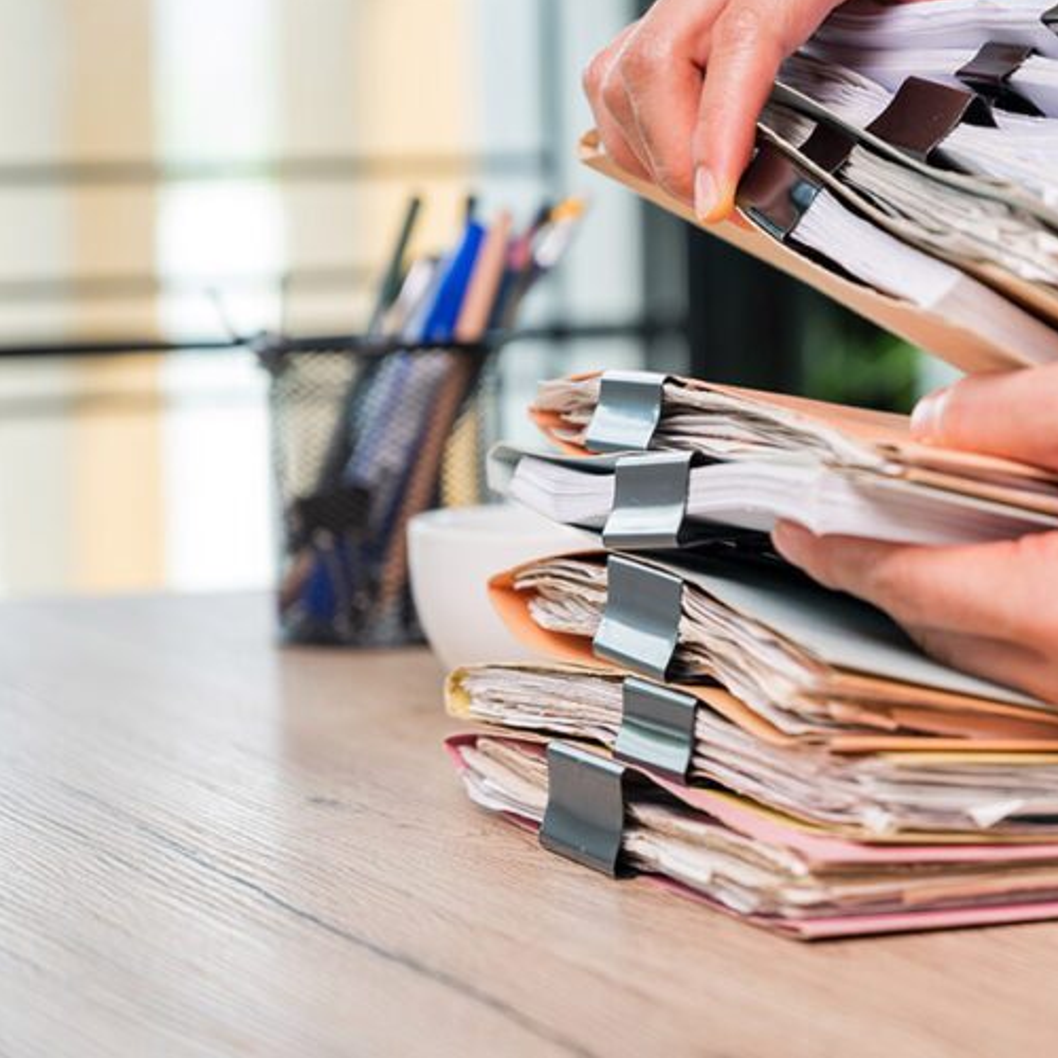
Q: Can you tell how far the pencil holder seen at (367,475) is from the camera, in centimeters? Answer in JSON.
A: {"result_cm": 123.5}
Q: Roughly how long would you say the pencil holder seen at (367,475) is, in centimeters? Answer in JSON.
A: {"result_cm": 11.0}
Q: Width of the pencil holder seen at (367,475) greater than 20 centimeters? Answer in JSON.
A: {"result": false}
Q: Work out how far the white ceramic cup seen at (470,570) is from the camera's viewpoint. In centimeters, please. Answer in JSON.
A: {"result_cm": 105.7}
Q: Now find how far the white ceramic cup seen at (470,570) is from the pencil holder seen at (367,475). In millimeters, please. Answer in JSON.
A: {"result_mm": 189}
